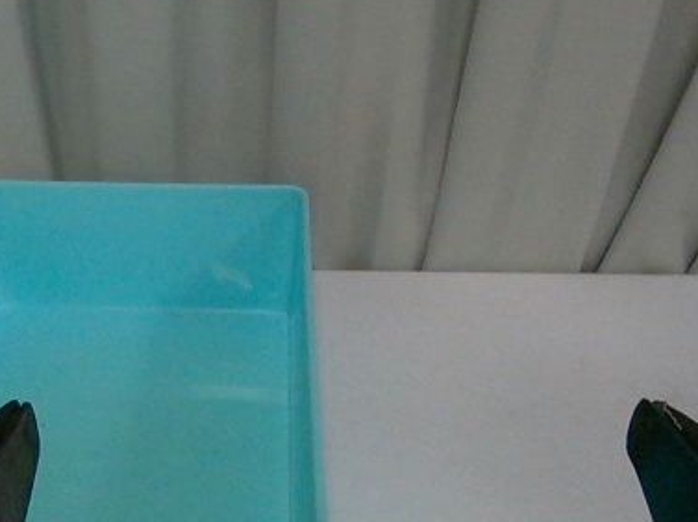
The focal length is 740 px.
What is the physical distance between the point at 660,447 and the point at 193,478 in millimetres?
343

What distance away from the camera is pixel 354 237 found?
1.958ft

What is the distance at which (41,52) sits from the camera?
48.0cm

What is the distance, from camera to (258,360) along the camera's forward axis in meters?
0.498

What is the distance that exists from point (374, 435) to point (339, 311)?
0.426 ft

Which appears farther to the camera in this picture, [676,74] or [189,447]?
[676,74]

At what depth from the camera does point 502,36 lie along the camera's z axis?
1.623 ft

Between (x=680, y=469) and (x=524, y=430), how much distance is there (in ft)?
1.277

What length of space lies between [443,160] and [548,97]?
86 millimetres

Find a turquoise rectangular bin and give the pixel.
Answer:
[304,354]

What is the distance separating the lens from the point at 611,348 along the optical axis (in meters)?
0.555

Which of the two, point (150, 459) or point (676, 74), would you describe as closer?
point (150, 459)

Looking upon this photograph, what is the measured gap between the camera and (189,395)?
18.18 inches

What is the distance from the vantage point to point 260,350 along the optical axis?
1.661 feet

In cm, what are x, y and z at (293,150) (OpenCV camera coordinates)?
(-4.2, -8.1, 54.1)

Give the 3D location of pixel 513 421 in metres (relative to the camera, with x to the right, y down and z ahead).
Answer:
(0.101, 0.100, 0.479)

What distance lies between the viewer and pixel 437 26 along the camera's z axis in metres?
0.503

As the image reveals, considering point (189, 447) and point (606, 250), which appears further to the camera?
point (606, 250)
